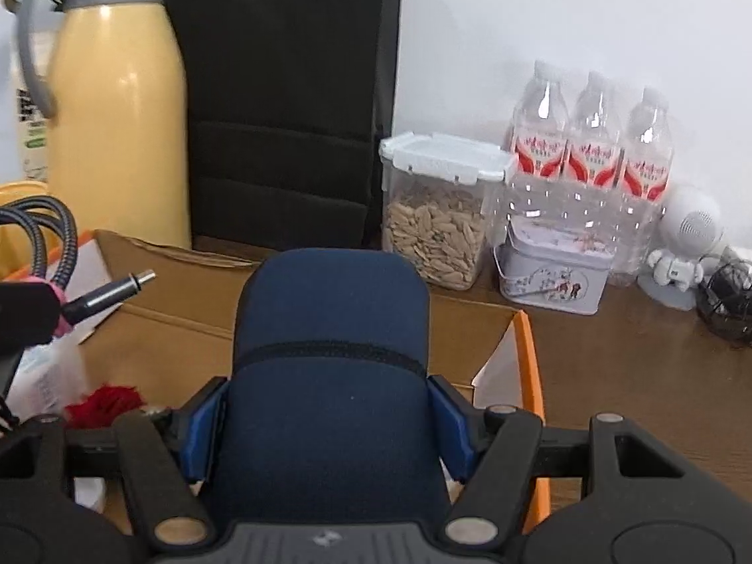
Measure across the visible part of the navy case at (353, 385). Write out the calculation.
Actual size ≈ 5.3 cm
Endpoints: (227, 390), (428, 383)
Size in pixels = √((428 - 227)² + (390 - 383)²) = 201 px
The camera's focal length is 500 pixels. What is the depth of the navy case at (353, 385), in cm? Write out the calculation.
Distance = focal length × actual size / size in pixels = 500 × 5.3 / 201 = 13.2 cm
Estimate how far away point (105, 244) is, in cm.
36.6
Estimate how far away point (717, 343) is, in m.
0.403
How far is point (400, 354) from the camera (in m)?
0.132
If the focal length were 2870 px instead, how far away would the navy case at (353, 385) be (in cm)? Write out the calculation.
Distance = focal length × actual size / size in pixels = 2870 × 5.3 / 201 = 75.7 cm
